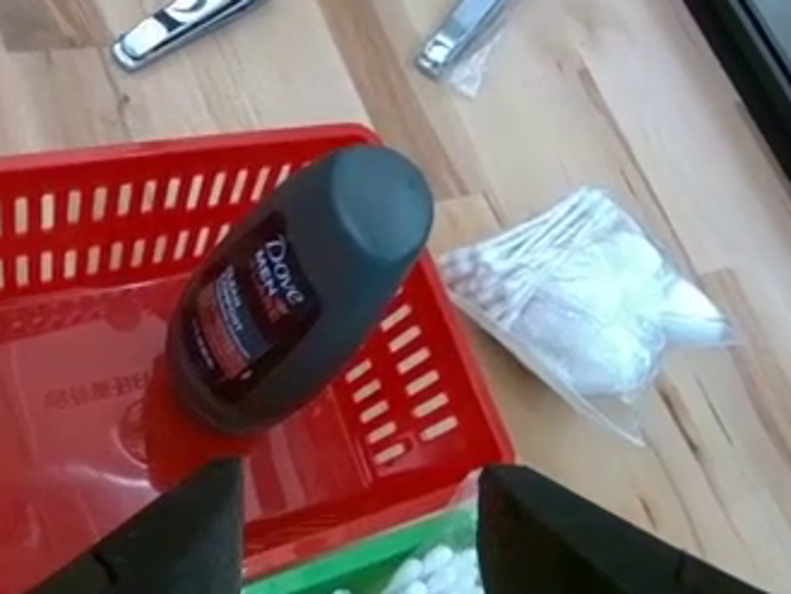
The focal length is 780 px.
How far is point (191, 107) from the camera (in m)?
0.288
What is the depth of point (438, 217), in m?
0.307
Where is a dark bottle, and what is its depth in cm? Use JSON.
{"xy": [294, 284], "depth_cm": 16.9}
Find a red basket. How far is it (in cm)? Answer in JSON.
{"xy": [6, 265], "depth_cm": 22.1}
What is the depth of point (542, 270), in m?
0.281
